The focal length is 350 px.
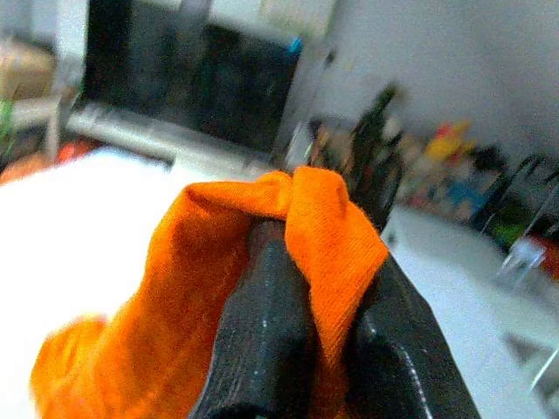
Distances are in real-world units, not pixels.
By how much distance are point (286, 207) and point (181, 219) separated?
2.9 centimetres

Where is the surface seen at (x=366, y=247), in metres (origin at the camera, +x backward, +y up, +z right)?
(-0.063, -0.008, 0.016)

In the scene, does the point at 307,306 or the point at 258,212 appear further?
the point at 258,212

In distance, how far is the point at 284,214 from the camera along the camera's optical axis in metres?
0.079

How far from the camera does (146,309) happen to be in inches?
3.95

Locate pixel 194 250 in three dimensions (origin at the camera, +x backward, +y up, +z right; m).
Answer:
(-0.093, -0.012, -0.022)

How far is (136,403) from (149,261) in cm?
5.0

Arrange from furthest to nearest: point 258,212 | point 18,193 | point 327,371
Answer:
point 18,193 > point 258,212 > point 327,371

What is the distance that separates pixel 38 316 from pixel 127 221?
0.652ft

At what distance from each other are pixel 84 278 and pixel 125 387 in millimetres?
330

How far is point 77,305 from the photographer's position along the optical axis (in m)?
0.357

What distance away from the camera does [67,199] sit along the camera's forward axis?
0.522 m

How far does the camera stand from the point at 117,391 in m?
0.111

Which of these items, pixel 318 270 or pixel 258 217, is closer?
pixel 318 270

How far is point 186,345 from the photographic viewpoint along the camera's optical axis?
10.3 cm

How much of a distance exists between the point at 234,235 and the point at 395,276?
46 millimetres

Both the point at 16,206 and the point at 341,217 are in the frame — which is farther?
the point at 16,206

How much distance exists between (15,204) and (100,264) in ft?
0.561

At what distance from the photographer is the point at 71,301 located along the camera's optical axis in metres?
0.360

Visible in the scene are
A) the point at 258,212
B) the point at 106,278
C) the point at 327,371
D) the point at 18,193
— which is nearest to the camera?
the point at 327,371

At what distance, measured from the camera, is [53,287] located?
0.369m

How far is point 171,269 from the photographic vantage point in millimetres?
95

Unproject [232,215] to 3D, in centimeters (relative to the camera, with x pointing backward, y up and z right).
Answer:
(-9.3, -0.3, -1.2)
